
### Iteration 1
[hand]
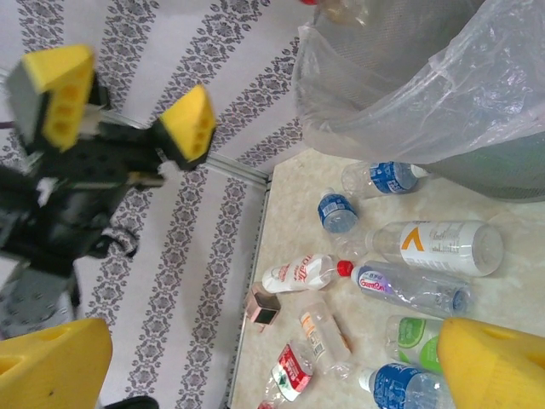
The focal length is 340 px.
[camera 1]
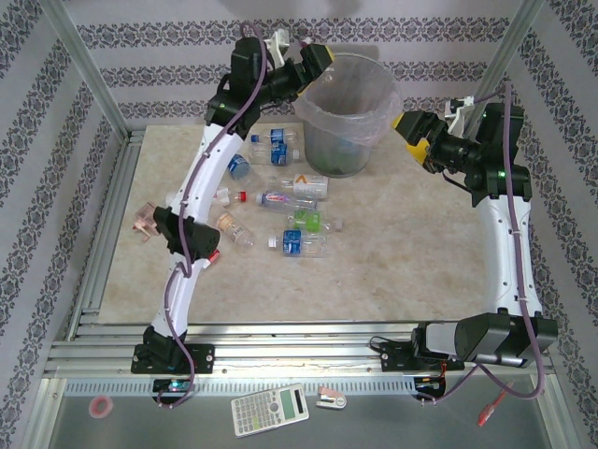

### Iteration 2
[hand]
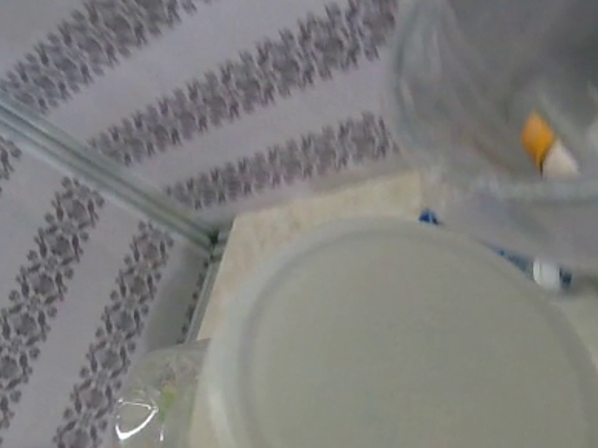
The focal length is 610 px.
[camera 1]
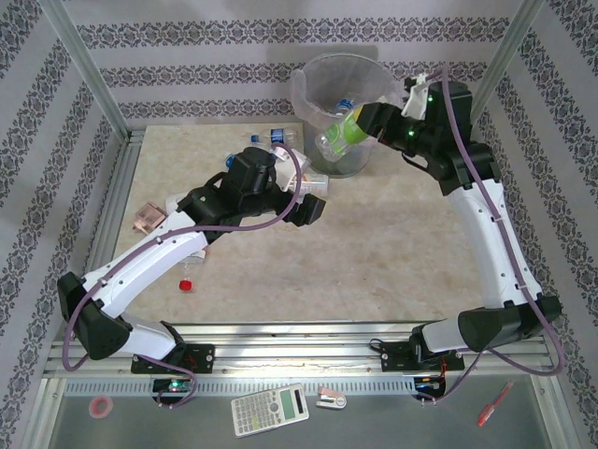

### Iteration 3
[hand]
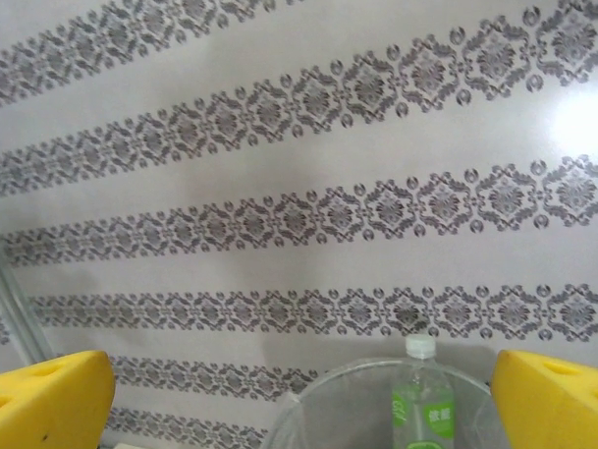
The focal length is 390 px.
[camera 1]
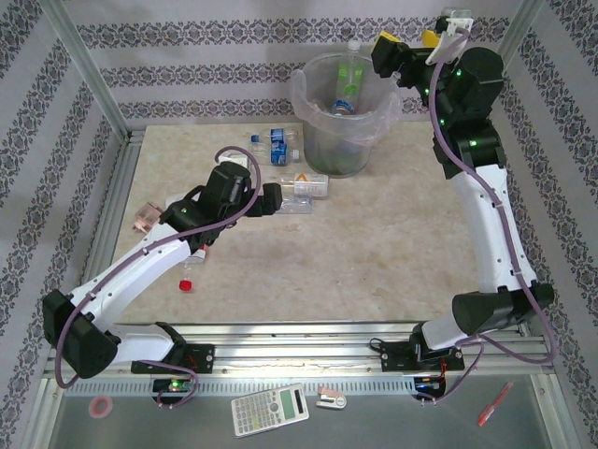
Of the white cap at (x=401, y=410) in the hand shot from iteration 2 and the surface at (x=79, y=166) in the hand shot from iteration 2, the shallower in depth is the white cap at (x=401, y=410) in the hand shot from iteration 2.
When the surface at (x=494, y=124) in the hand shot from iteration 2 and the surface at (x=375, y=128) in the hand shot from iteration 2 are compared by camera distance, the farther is the surface at (x=375, y=128) in the hand shot from iteration 2.
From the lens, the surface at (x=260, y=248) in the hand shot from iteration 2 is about 34 inches away.
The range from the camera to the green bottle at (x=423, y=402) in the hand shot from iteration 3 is 16 inches.
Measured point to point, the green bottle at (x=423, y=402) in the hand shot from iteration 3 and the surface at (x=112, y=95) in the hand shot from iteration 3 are 21 inches apart.
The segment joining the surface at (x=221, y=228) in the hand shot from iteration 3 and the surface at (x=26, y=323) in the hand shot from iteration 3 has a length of 21 inches.
